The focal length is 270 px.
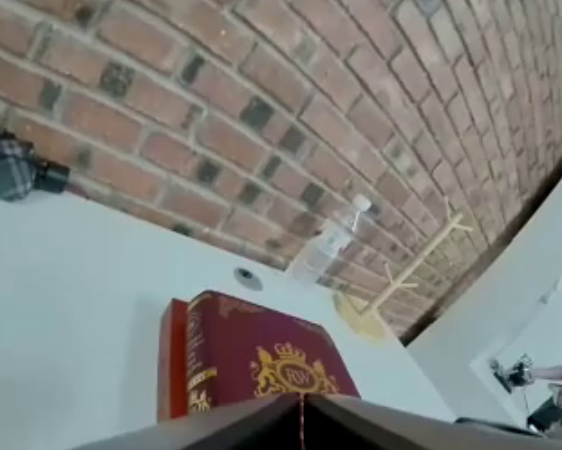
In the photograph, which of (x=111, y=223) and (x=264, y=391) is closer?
(x=264, y=391)

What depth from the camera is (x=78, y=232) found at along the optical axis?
0.30 m

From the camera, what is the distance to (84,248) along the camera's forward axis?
0.948ft

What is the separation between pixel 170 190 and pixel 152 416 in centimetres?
33.0

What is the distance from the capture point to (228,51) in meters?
0.35

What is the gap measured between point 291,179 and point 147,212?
254 mm

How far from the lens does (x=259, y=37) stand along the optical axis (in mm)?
353

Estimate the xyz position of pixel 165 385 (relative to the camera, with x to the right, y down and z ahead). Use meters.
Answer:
(-0.094, 0.125, 0.186)

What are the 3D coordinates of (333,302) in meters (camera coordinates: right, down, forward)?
(0.122, 0.181, 0.610)

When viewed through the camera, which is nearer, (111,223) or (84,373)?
(84,373)

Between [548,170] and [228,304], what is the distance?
141.3 cm

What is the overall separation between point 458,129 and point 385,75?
274 mm

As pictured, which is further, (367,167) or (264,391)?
(367,167)

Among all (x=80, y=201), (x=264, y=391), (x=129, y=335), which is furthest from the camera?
(x=80, y=201)

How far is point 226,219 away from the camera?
1.616ft

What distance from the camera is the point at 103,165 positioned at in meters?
0.36

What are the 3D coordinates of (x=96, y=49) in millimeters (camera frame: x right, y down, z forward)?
(-230, -225, 287)

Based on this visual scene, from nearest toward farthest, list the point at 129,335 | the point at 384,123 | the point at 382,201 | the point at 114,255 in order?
1. the point at 129,335
2. the point at 114,255
3. the point at 384,123
4. the point at 382,201

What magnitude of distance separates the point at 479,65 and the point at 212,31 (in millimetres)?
566

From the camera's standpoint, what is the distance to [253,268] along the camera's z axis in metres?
0.52

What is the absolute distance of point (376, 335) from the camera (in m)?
0.58

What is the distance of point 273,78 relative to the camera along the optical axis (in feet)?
1.29

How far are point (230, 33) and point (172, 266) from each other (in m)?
0.33
